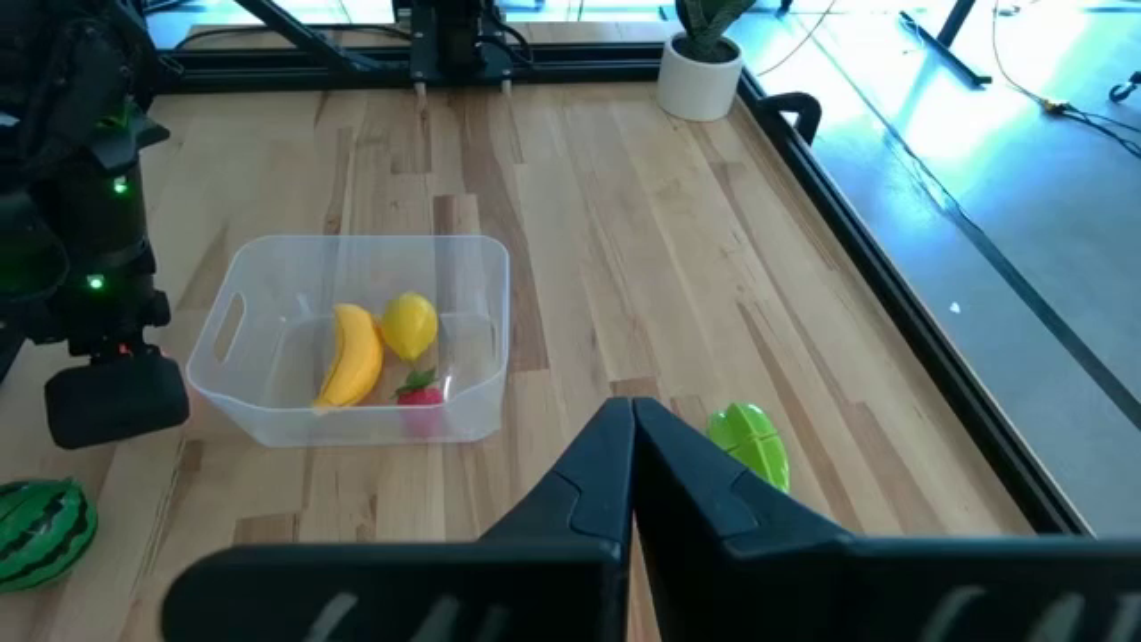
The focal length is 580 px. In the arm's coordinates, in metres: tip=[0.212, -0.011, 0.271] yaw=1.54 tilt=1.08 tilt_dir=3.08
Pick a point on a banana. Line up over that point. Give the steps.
Banana: at (359, 359)
Where the gripper would land: below the image
Error right in the image ≈ -0.156 m
Error up in the image ≈ 0.202 m
Image right, in the arm's axes = (cos(yaw), sin(yaw)) = (cos(1.54), sin(1.54)) = (0.031, 1.000)
Image up, in the arm's axes = (-sin(yaw), cos(yaw)) = (-1.000, 0.031)
Move = error right × image right + error up × image up = -0.156 × (0.031, 1.000) + 0.202 × (-1.000, 0.031) = (-0.207, -0.150) m
Target = tip + move = (0.212, -0.011) + (-0.207, -0.150) = (0.005, -0.161) m
Length of the move = √((-0.207)² + (-0.150)²) = 0.256 m
Lined up before the move (within 0.02 m)? 0.256 ≥ 0.02, so no
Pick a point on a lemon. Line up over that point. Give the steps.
Lemon: at (410, 323)
Where the gripper would land: below the image
Error right in the image ≈ -0.123 m
Error up in the image ≈ 0.232 m
Image right, in the arm's axes = (cos(yaw), sin(yaw)) = (cos(1.54), sin(1.54)) = (0.031, 1.000)
Image up, in the arm's axes = (-sin(yaw), cos(yaw)) = (-1.000, 0.031)
Move = error right × image right + error up × image up = -0.123 × (0.031, 1.000) + 0.232 × (-1.000, 0.031) = (-0.236, -0.116) m
Target = tip + move = (0.212, -0.011) + (-0.236, -0.116) = (-0.024, -0.127) m
Length of the move = √((-0.236)² + (-0.116)²) = 0.263 m
Lined up before the move (within 0.02 m)? 0.263 ≥ 0.02, so no
